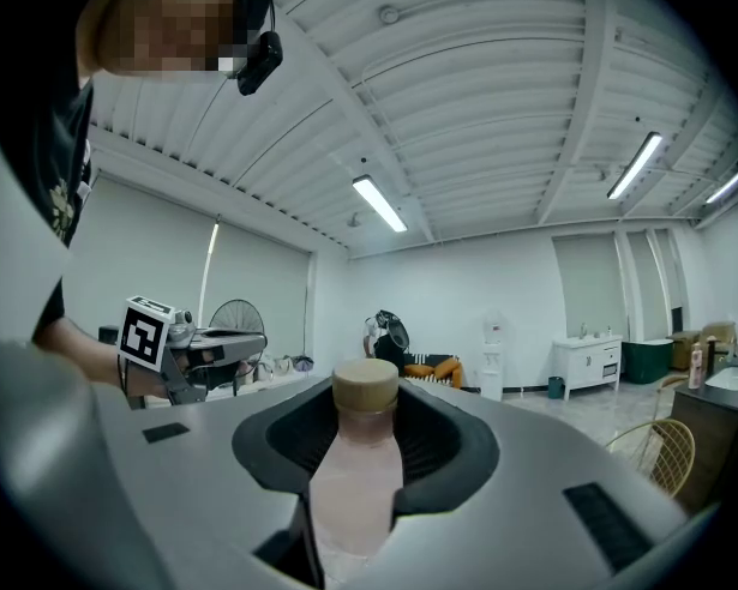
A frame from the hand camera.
Okay, pixel (373, 296) versus pixel (460, 239): which one's closer to the camera?
Answer:
pixel (460, 239)
Depth-wise, which is further back, pixel (235, 292) or pixel (489, 259)?
Answer:
pixel (489, 259)
Next, the distance between pixel (479, 216) and pixel (245, 229). [cm]
Answer:
382
quick q: pixel (501, 205) under 480 cm from the cam? Reply YES or NO.
Answer:
YES.
What's the camera's distance to pixel (245, 229) in cm?
Answer:
245
Along the viewing direction, how far away is pixel (479, 216) in cm?
Answer:
266
